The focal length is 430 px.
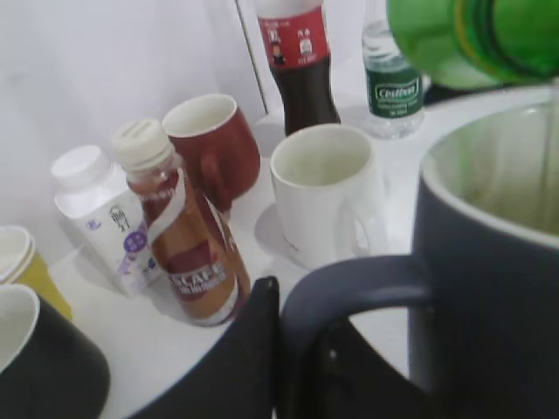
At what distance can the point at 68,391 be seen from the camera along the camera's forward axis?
10.59 inches

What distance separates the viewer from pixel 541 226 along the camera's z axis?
0.393 ft

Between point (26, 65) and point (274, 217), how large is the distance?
0.251m

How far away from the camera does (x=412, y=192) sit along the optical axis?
15.65 inches

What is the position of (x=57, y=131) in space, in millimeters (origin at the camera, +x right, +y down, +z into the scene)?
(-205, -59, 399)

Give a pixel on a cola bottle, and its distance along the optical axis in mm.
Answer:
(297, 61), 398 mm

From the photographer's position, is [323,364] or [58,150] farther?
[58,150]

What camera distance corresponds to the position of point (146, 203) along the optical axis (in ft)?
0.883

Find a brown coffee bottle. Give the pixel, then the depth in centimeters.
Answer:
[179,232], 27.7 centimeters

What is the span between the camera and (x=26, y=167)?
15.39 inches

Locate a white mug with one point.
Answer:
(327, 197)

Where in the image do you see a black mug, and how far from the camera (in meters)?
(39, 362), 0.252 meters

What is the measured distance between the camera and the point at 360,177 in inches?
11.78

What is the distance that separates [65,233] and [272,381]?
0.412 meters

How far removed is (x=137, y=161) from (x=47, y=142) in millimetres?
198

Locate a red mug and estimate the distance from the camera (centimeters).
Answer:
[214,144], 40.6 centimeters

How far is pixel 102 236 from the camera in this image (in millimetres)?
335

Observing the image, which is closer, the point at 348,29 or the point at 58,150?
the point at 58,150

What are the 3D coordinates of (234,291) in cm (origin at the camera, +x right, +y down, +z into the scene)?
(-3.4, 7.2, 32.0)

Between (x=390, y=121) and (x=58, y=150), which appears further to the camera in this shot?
(x=390, y=121)

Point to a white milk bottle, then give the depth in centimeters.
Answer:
(100, 214), 32.7 centimeters

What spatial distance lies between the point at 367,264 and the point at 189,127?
38.7cm

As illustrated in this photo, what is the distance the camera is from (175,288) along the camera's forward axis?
0.306m
